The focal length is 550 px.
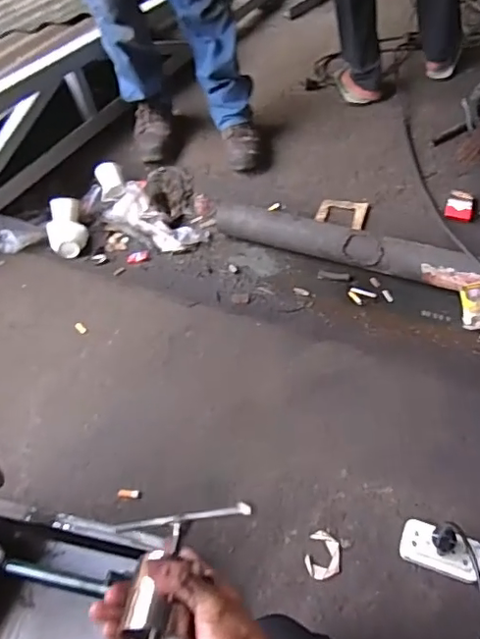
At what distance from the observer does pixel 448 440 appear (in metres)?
0.961

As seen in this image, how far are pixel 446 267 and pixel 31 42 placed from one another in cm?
154.1

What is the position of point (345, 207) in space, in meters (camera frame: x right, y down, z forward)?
(0.284, -0.300, 1.436)

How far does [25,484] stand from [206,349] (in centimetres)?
41.0

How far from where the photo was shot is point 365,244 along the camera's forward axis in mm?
1272

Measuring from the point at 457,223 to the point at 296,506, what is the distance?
82.2cm

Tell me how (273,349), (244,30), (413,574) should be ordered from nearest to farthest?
(413,574), (273,349), (244,30)

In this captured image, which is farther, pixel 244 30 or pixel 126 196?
pixel 244 30

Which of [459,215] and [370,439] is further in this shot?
[459,215]

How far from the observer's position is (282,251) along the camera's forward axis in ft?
4.701

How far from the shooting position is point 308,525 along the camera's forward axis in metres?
0.907

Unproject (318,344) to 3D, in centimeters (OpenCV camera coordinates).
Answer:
(16.8, 5.1, 114.0)

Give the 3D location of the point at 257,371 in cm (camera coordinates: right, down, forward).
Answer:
(4.0, 10.3, 110.9)

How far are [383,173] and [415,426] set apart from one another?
79.7 cm

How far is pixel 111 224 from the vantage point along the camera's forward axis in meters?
1.571

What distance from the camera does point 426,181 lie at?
1.442 m

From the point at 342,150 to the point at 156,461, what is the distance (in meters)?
1.066

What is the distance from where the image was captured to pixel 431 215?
133.2 centimetres

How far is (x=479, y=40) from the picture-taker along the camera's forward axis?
194.9cm

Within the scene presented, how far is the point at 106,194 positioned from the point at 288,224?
575 mm

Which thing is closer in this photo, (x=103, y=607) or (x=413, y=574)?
(x=103, y=607)

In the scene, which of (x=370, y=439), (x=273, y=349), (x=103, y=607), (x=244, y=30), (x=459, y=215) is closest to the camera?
(x=103, y=607)

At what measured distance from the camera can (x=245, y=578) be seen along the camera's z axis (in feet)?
2.874
